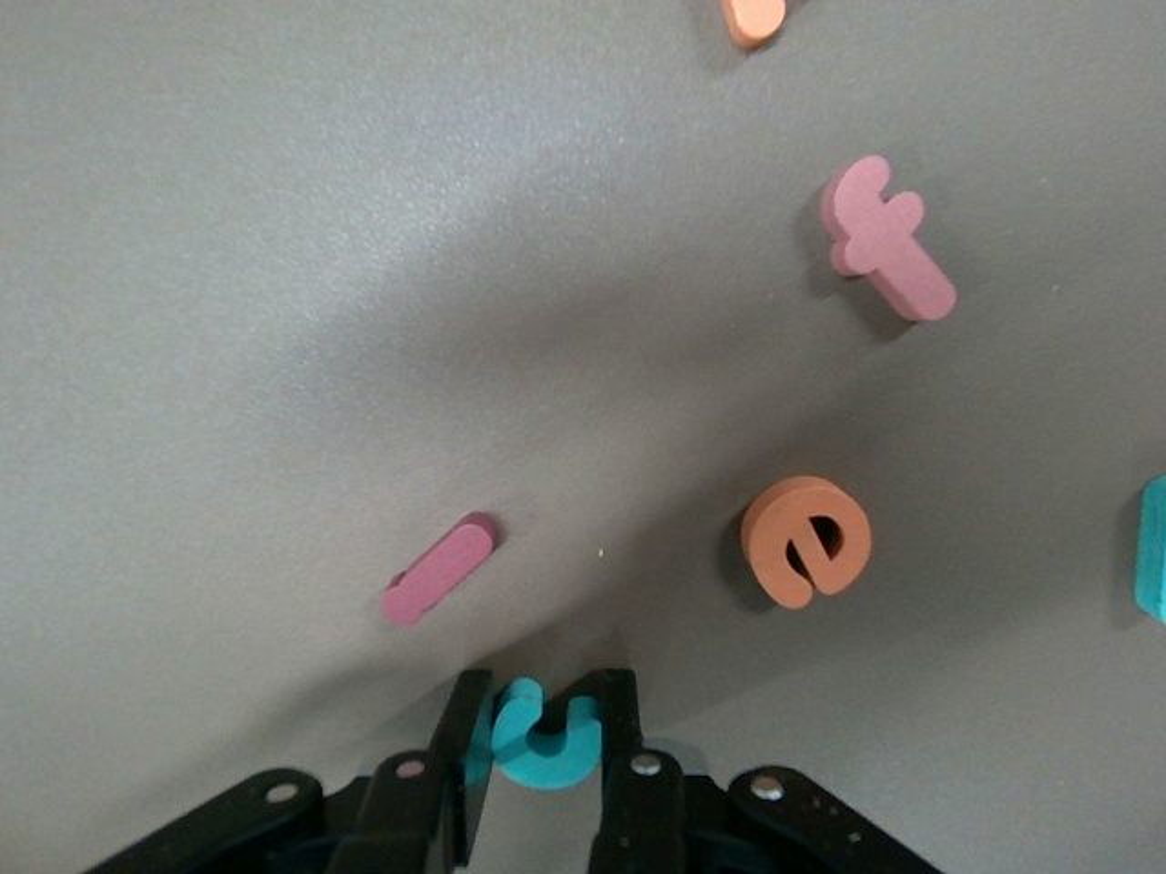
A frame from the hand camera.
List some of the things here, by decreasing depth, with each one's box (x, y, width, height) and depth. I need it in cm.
teal foam piece: [492, 677, 109, 113]; 15.3 cm
pink foam stick: [381, 513, 116, 113]; 14.3 cm
orange foam piece: [742, 475, 131, 133]; 14.3 cm
pink foam stick: [822, 155, 134, 165]; 13.0 cm

